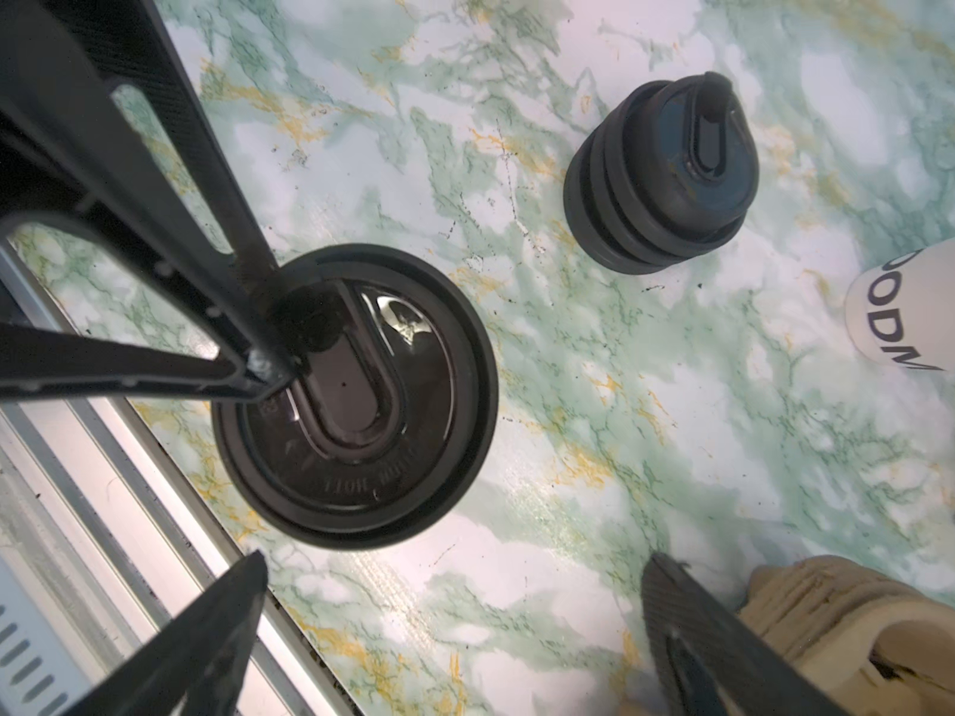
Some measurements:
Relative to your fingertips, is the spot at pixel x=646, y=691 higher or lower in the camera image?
lower
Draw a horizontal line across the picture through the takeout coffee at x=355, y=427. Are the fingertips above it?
no
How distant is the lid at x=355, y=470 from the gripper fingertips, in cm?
about 3.6 centimeters
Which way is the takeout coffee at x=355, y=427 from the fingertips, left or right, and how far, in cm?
left: 2.5 centimeters
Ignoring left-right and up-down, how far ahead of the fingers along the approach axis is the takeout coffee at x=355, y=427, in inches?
about 1.1 inches
